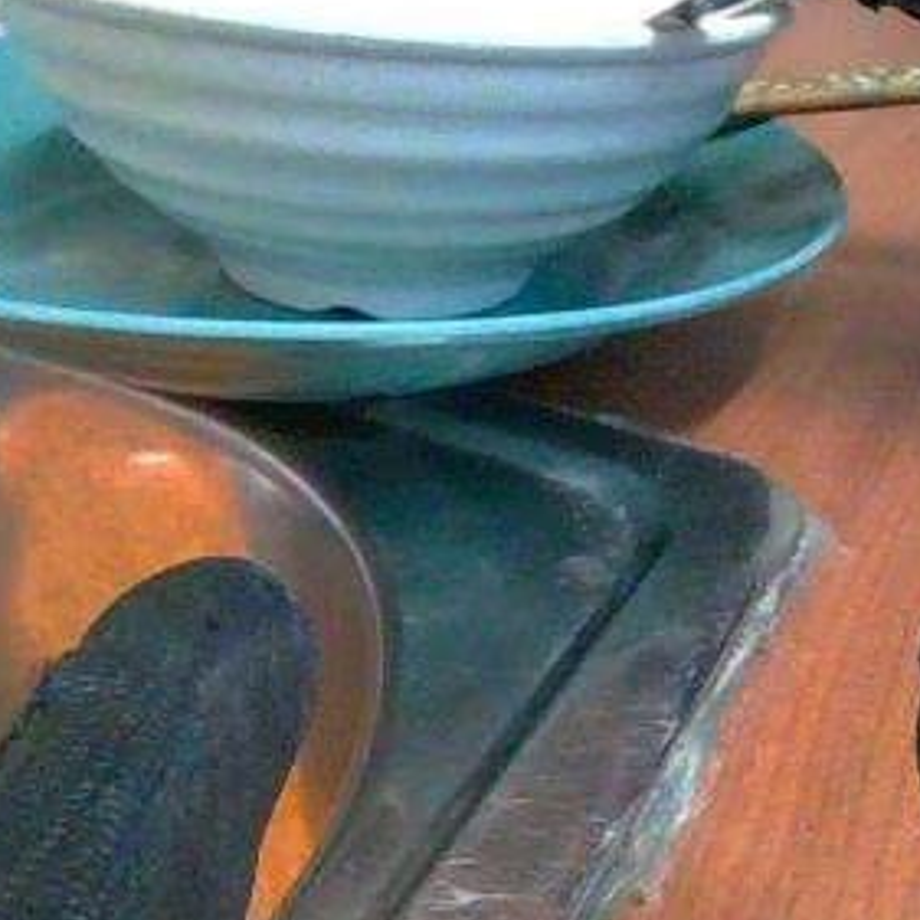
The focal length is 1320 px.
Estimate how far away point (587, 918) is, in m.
0.157
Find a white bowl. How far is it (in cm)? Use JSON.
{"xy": [384, 103], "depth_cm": 20.9}
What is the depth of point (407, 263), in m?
0.247
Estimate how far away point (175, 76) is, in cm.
20.8
